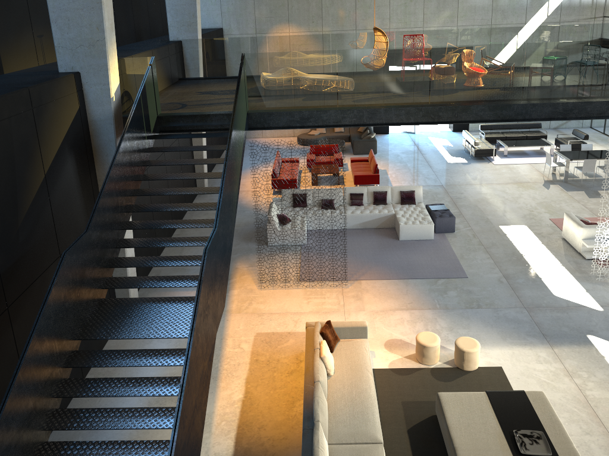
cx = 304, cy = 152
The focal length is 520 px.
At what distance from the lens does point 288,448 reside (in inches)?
280

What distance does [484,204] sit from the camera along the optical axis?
1503 cm

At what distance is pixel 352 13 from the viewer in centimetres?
2170

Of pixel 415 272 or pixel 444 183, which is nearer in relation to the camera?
pixel 415 272

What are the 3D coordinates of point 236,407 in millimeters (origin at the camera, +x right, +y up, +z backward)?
(-1018, -3864, -7872)

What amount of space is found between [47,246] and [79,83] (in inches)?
109

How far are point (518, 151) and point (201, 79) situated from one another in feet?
40.3

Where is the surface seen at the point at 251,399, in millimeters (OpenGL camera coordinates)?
(-819, -3811, -8025)

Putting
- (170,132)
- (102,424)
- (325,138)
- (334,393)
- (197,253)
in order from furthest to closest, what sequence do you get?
(325,138) → (197,253) → (170,132) → (334,393) → (102,424)

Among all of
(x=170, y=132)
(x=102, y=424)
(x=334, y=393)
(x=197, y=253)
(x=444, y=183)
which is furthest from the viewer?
(x=444, y=183)

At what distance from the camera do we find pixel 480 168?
1815cm

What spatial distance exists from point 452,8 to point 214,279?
717 inches

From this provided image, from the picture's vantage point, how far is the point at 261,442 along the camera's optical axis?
723 centimetres

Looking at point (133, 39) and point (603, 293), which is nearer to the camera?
point (603, 293)

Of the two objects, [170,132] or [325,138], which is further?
[325,138]

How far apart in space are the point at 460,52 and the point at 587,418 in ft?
56.6

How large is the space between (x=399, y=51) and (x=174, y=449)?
856 inches

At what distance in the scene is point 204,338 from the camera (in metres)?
5.97

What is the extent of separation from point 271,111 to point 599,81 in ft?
24.9

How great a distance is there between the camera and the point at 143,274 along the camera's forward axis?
11.5m

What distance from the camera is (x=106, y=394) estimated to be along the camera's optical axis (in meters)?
6.00

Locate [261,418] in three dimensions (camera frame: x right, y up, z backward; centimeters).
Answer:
(-62, -391, -765)

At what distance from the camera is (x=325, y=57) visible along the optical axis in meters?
27.2
